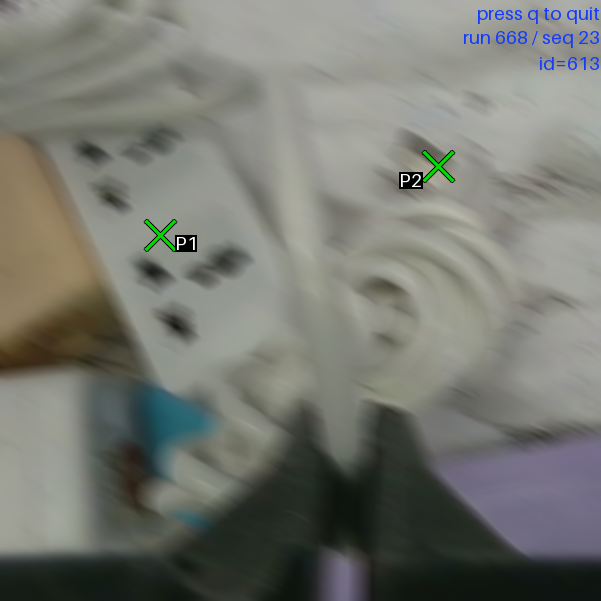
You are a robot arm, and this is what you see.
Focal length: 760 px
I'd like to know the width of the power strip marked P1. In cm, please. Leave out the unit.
4.8

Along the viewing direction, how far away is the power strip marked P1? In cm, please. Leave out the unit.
22.4

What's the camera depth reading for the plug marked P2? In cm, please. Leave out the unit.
27.5

